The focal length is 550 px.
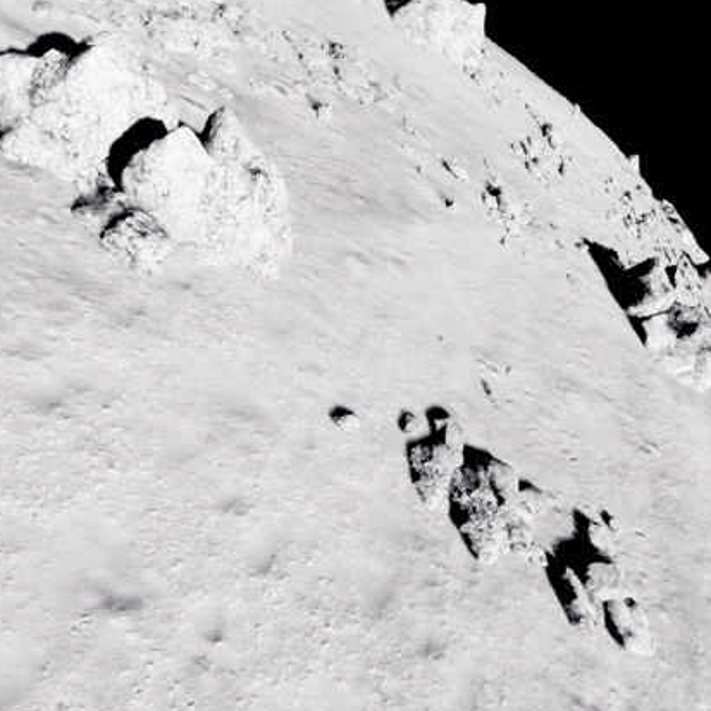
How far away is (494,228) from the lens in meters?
24.4

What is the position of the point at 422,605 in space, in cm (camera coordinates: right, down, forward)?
(118, 451, 968)

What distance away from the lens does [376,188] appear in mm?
20073

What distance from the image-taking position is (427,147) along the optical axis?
25333mm

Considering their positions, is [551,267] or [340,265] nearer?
[340,265]

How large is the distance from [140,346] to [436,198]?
619 inches

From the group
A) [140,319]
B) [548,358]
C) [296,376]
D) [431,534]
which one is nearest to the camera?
[140,319]

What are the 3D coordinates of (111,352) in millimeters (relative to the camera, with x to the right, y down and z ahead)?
(-4299, -39, 9322)

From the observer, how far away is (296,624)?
803cm

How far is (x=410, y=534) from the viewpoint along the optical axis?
10.7m

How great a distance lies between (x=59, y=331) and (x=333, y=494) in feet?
18.6

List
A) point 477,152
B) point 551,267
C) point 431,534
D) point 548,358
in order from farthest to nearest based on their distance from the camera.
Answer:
point 477,152, point 551,267, point 548,358, point 431,534

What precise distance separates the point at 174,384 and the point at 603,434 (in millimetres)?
14476

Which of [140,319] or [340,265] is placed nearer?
[140,319]

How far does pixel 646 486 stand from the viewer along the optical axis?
18.0 metres

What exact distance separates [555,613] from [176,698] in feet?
27.2

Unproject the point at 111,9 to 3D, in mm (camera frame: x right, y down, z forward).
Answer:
(-7571, -10530, 17257)

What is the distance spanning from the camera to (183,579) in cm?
746

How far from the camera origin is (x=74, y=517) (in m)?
7.14

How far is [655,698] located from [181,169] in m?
14.8

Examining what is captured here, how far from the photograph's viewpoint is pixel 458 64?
3510 cm

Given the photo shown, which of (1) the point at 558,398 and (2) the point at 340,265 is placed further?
(1) the point at 558,398

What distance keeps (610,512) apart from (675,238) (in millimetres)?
49089
